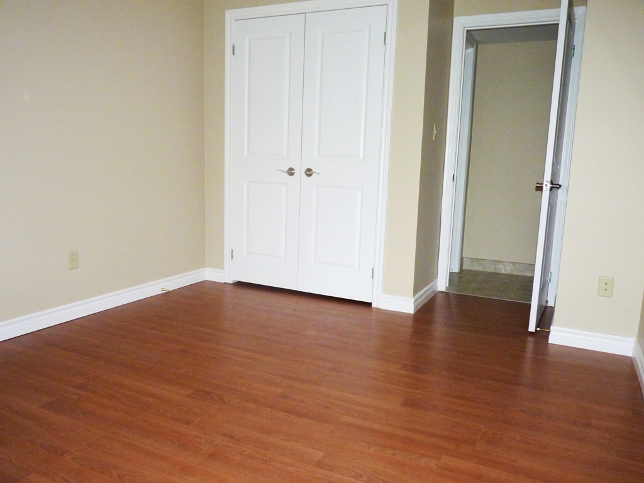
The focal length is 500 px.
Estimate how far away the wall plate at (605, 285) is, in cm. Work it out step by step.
Edges: (605, 276), (605, 297)
Real size ≈ 11.7 cm
Size in the image = 297 − 276 = 21 px
Depth = focal length × real size ÷ size in the image = 500 × 11.7 ÷ 21 = 278.6 cm
